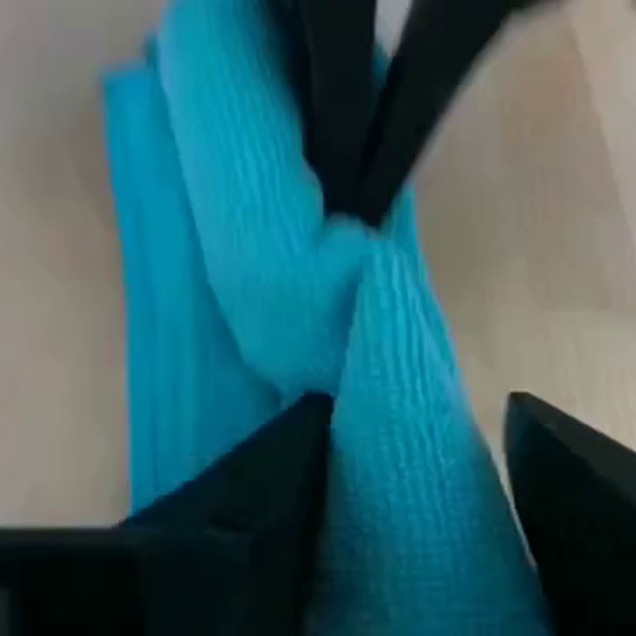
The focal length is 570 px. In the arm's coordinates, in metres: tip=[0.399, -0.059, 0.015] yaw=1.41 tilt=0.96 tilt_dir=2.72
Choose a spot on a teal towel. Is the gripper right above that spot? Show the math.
Teal towel: at (377, 355)
Spot straight below the gripper: (416, 423)
Gap right in the image: about -0.014 m
Gap up in the image: about 0.004 m
Image right, in the arm's axes = (cos(yaw), sin(yaw)) = (cos(1.41), sin(1.41)) = (0.160, 0.987)
Image up, in the arm's axes = (-sin(yaw), cos(yaw)) = (-0.987, 0.160)
Move = gap right * image right + gap up * image up = -0.014 * (0.160, 0.987) + 0.004 * (-0.987, 0.160) = (-0.006, -0.013) m
Target = tip + move = (0.399, -0.059) + (-0.006, -0.013) = (0.393, -0.072) m
Distance to move = sqrt((-0.006)^2 + (-0.013)^2) = 0.014 m
Lined up (within 0.02 m)? 0.014 < 0.02, so yes
